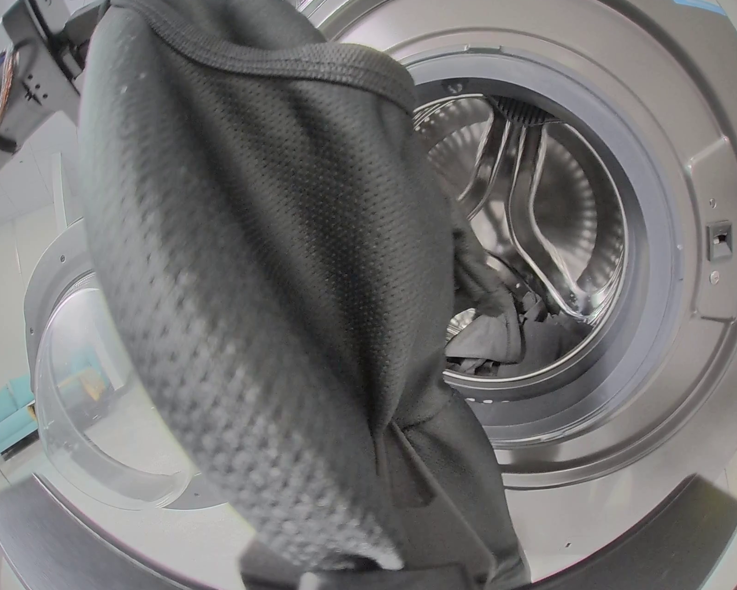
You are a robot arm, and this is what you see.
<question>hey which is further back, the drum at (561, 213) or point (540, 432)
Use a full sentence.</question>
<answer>Between point (540, 432) and the drum at (561, 213), the one that lies farther from the camera is the drum at (561, 213).</answer>
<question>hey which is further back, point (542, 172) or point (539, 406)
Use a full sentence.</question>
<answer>Between point (539, 406) and point (542, 172), the one that lies farther from the camera is point (542, 172).</answer>
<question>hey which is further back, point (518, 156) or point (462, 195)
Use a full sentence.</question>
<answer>Between point (462, 195) and point (518, 156), the one that lies farther from the camera is point (462, 195).</answer>
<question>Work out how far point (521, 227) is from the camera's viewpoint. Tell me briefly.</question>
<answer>Point (521, 227) has a depth from the camera of 0.348 m.</answer>
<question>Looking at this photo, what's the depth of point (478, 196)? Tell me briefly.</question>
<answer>From the lens, point (478, 196) is about 0.371 m away.</answer>
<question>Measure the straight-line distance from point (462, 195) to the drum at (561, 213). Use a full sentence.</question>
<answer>A string stretched from point (462, 195) to the drum at (561, 213) would measure 0.169 m.</answer>
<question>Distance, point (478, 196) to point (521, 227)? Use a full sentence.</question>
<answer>A string stretched from point (478, 196) to point (521, 227) would measure 0.088 m.</answer>
